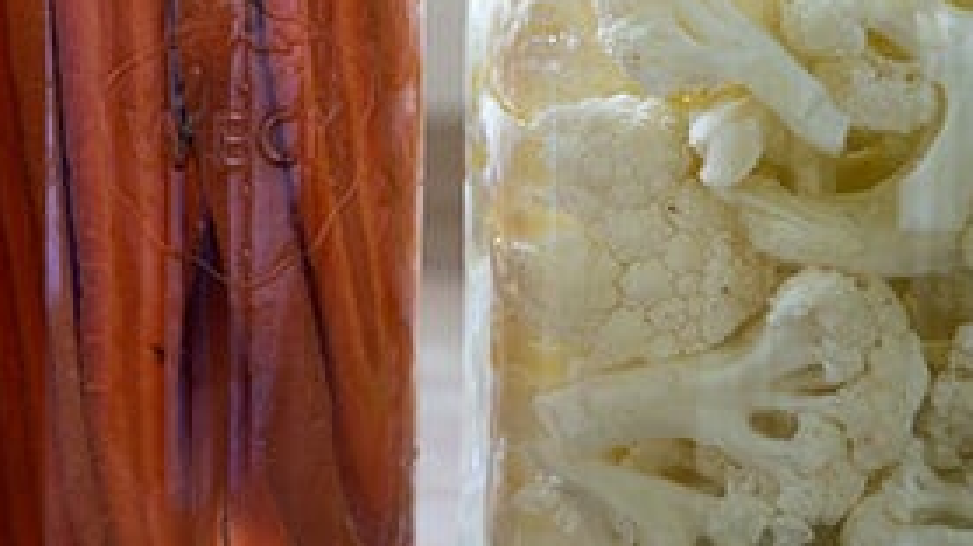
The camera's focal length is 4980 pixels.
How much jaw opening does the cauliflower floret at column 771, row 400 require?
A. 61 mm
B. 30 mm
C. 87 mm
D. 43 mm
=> D
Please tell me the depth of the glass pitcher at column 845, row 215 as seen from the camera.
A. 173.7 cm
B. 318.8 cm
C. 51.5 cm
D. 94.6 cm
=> D
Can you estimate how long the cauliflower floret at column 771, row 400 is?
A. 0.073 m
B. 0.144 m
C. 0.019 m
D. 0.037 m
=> A
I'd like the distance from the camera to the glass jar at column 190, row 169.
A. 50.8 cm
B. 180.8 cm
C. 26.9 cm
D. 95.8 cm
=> D
